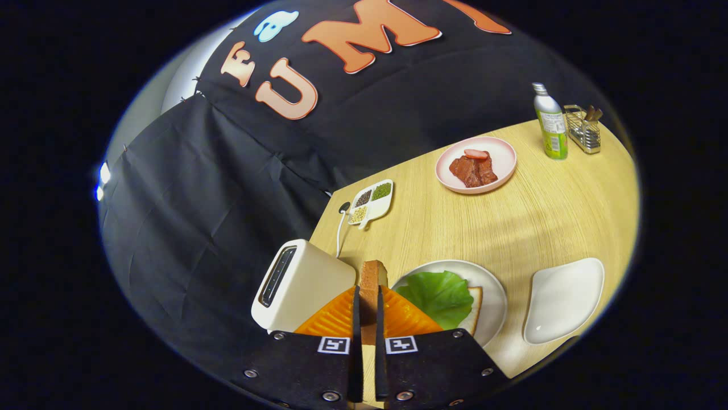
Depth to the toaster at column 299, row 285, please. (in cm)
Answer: That's 28.3 cm.
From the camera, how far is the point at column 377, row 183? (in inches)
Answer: Looks like 24.7 in.
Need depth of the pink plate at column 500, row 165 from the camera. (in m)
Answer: Its depth is about 0.339 m.
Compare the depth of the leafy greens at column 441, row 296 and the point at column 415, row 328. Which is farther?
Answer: The leafy greens at column 441, row 296 is deeper.
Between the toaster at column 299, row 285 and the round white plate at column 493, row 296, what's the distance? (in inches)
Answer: It's about 12.1 in.
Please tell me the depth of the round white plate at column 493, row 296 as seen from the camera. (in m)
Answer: I'd say 0.192 m.
